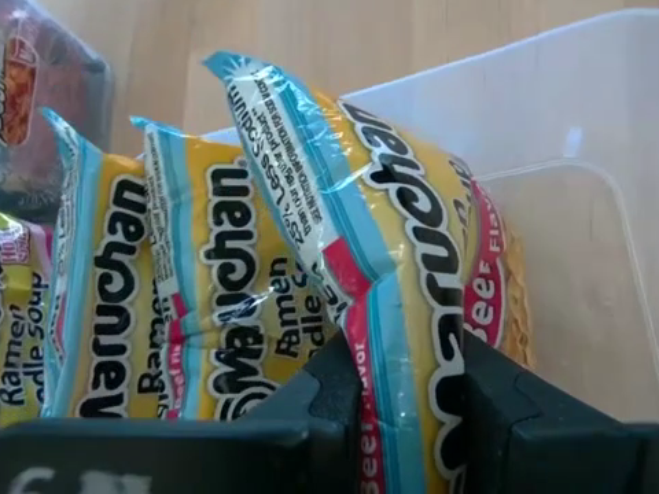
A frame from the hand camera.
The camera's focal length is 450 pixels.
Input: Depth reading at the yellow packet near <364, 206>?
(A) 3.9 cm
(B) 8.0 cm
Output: B
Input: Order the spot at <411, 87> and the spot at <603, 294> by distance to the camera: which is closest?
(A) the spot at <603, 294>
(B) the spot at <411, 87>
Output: A
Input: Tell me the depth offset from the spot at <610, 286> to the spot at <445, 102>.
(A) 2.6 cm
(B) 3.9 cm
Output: B
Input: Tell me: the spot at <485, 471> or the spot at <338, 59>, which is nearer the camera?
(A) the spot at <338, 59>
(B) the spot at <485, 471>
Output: B
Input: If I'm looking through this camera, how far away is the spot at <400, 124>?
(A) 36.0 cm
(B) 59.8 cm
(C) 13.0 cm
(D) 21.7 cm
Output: D
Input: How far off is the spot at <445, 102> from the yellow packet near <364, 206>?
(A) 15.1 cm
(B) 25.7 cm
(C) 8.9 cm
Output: A
